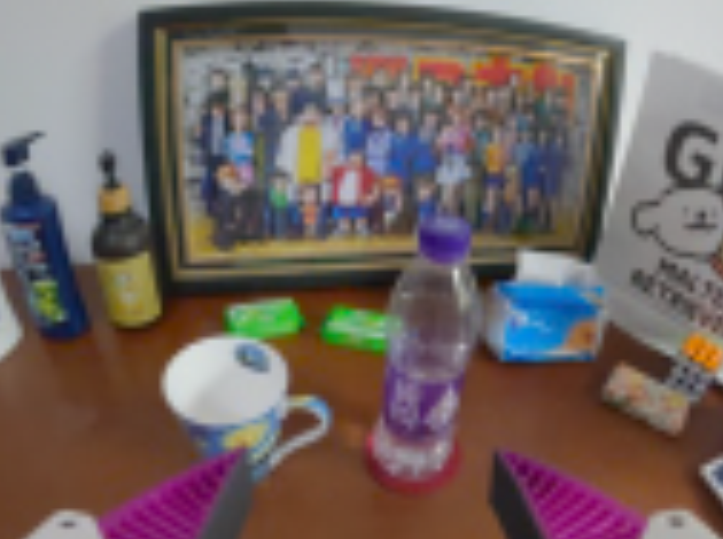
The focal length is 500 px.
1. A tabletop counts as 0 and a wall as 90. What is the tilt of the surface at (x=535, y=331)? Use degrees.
67
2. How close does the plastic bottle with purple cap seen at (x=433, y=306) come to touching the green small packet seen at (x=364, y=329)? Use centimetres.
14.5
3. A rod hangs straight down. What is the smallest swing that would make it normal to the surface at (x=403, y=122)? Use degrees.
77
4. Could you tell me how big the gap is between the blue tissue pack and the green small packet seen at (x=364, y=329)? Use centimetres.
10.6
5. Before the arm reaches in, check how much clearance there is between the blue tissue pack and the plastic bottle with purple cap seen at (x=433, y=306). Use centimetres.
13.7
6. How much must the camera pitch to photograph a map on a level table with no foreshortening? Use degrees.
56
